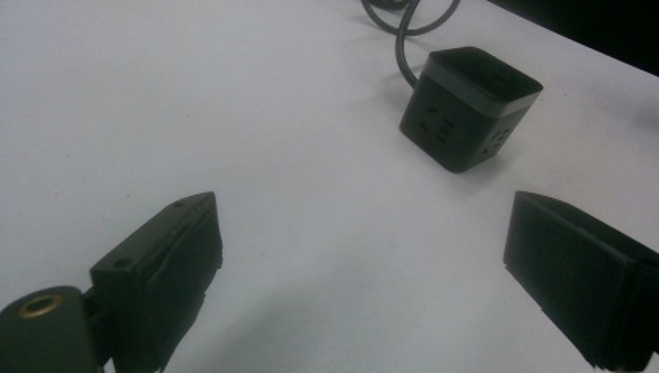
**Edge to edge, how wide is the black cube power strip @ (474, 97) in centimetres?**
7.0

